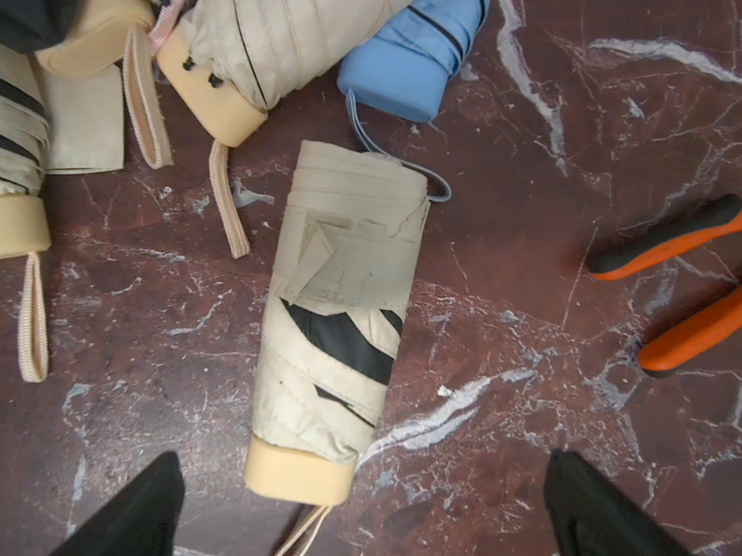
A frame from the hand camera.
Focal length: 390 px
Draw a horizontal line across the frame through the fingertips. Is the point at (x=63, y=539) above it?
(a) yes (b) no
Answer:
b
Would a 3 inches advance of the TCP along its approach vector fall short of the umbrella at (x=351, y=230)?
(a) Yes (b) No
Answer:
a
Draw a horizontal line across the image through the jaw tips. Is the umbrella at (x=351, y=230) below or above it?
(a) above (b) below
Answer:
a
